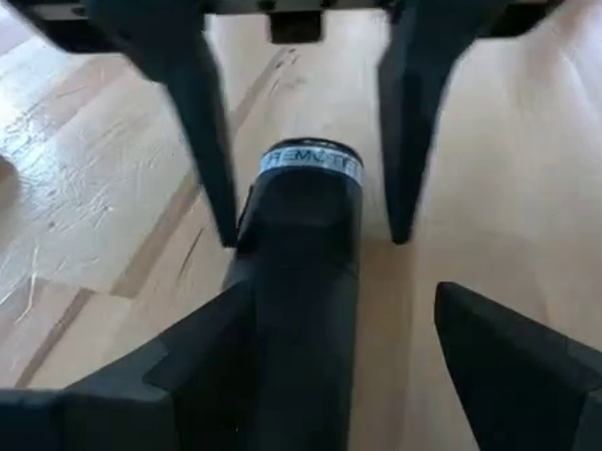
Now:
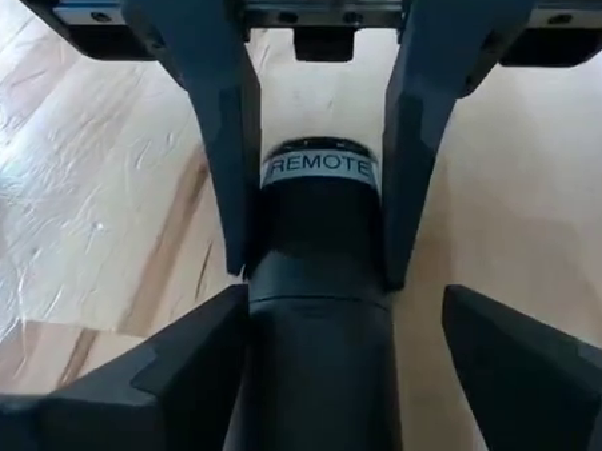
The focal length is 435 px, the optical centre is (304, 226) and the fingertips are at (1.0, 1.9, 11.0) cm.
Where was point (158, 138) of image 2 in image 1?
[171, 145]
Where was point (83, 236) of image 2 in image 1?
[94, 216]
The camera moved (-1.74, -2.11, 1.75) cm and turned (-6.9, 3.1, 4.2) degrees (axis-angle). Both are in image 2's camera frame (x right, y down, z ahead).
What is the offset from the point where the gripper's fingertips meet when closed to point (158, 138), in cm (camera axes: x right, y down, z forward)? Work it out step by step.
Match in image 1: (171, 145)
Lens distortion: small
Corrected for the turn = (171, 145) rotated by (6.9, -3.1, -4.2) degrees = (133, 99)
Parallax in y = 99 - 138 = -39 px
Pixels from centre = 99 - 226 = -127 px
Depth = (focal length * move down - pixels from centre * move ahead) / parallax = (435 * (-2.11) - (-127) * 1.75) / (-39) = (-917.85 - (-222.25)) / (-39) = -695.6 / (-39) = 17.8 cm
Right of the camera = (x - centre x) * depth / focal length = (158 - 304) * 17.8 / 435 = -6.0 cm
Down from the camera = (y - centre y) * depth / focal length = (138 - 226) * 17.8 / 435 = -3.6 cm
From the fingertips = (right, down, depth) - fingertips = (-6.0, -3.6, 17.8) - (1.0, 1.9, 11.0) = (-7.0, -5.5, 6.8) cm
Between the fingers? no
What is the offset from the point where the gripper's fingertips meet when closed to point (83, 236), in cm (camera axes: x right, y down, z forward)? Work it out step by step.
Match in image 1: (94, 216)
Lens distortion: small
Corrected for the turn = (94, 216) rotated by (6.9, -3.1, -4.2) degrees = (60, 179)
Parallax in y = 179 - 236 = -57 px
Pixels from centre = 179 - 226 = -47 px
Depth = (focal length * move down - pixels from centre * move ahead) / parallax = (435 * (-2.11) - (-47) * 1.75) / (-57) = (-917.85 - (-82.25)) / (-57) = -835.6 / (-57) = 14.7 cm
Right of the camera = (x - centre x) * depth / focal length = (83 - 304) * 14.7 / 435 = -7.5 cm
Down from the camera = (y - centre y) * depth / focal length = (236 - 226) * 14.7 / 435 = 0.3 cm
From the fingertips = (right, down, depth) - fingertips = (-7.5, 0.3, 14.7) - (1.0, 1.9, 11.0) = (-8.5, -1.6, 3.7) cm
Between the fingers? no
